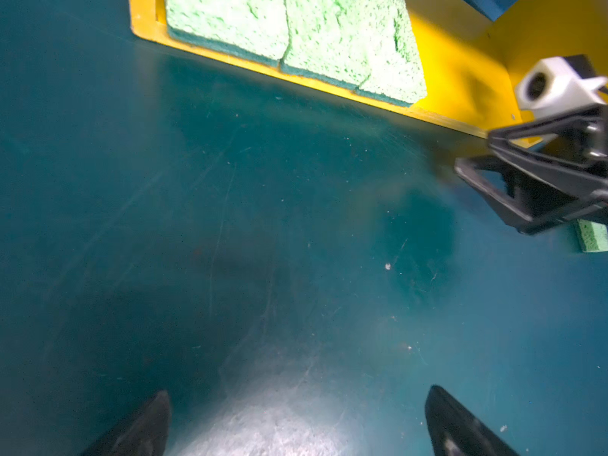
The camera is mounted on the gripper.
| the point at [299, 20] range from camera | 6.8 in |
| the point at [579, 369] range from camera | 13.1 in |
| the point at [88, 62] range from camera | 5.4 in |
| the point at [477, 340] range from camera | 9.5 in |
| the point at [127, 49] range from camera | 5.8 in |
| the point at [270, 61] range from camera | 7.0 in |
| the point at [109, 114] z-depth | 5.3 in |
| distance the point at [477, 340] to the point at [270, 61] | 11.3 in |
